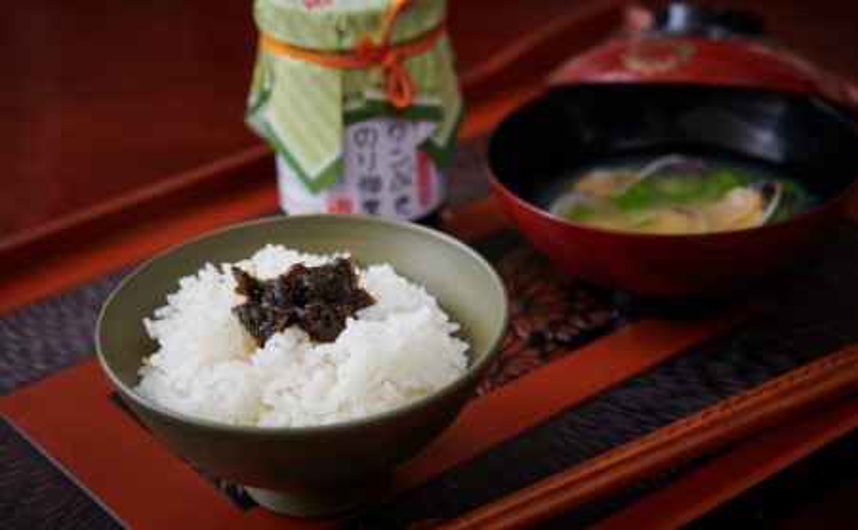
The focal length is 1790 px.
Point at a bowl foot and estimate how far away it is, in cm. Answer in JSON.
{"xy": [317, 498], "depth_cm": 53.1}
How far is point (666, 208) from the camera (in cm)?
64.7
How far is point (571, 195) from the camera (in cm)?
66.6
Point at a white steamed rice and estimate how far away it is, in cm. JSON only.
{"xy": [288, 359], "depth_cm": 51.7}
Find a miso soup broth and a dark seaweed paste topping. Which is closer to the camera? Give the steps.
Miso soup broth: pixel (675, 195), depth ~ 66.0 cm
Dark seaweed paste topping: pixel (302, 300), depth ~ 53.1 cm
Depths: 53.1 < 66.0
Closer to the camera: dark seaweed paste topping
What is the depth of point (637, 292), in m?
0.612
